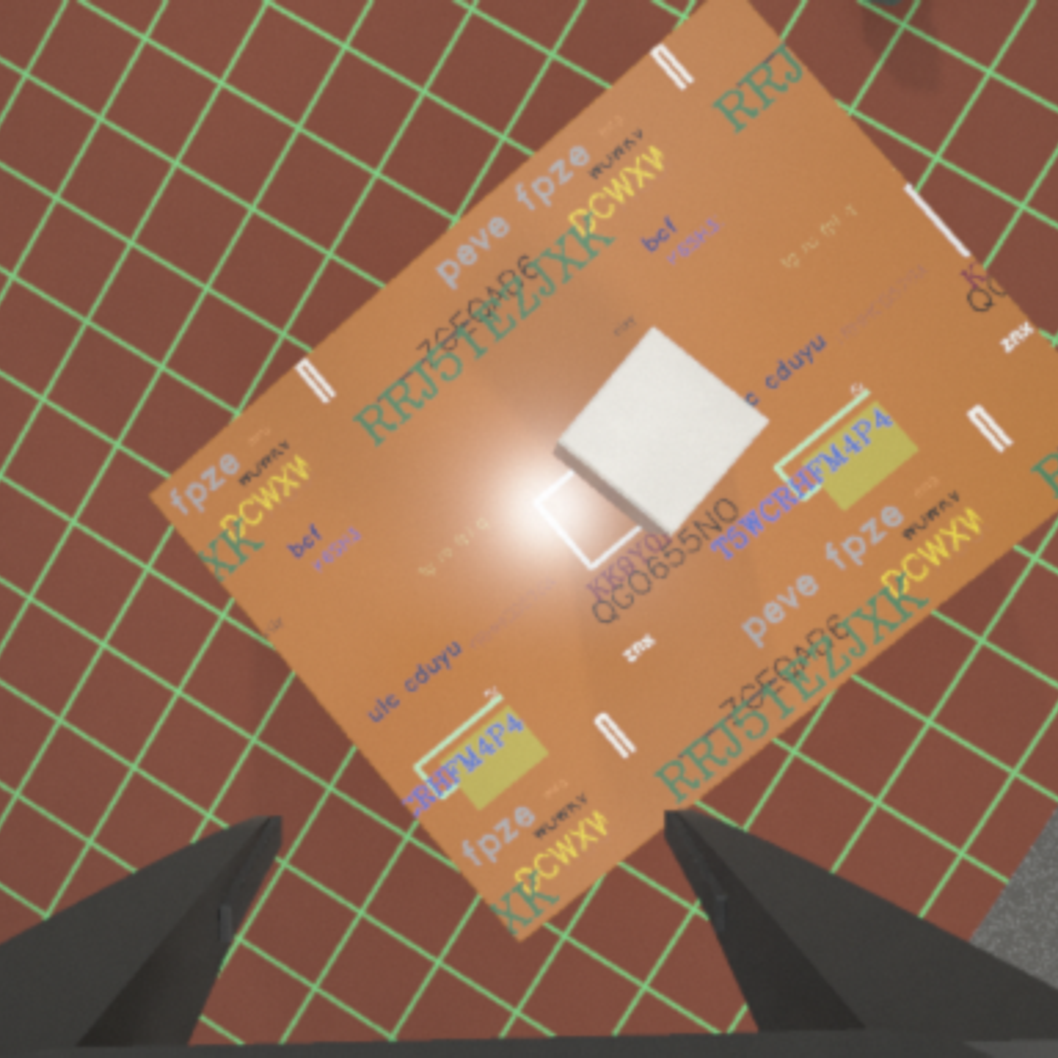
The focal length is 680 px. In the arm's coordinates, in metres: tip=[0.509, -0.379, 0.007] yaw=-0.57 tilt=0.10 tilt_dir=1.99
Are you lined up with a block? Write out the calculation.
Block: at (659, 436)
Going straight down, the gripper lands at: (491, 726)
Gap right in the picture ≈ 0.047 m
Gap up in the picture ≈ 0.090 m
Picture right, in the arm's axes = (cos(yaw), sin(yaw)) = (cos(-0.57), sin(-0.57)) = (0.842, -0.540)
Picture up, in the arm's axes = (-sin(yaw), cos(yaw)) = (0.540, 0.842)
Move = gap right * picture right + gap up * picture up = 0.047 * (0.842, -0.540) + 0.090 * (0.540, 0.842) = (0.088, 0.050) m
New position = tip + move = (0.509, -0.379) + (0.088, 0.050) = (0.597, -0.329) m
Distance to move = sqrt(0.088^2 + 0.050^2) = 0.101 m
Lined up (within 0.02 m)? 0.101 >= 0.02, so no
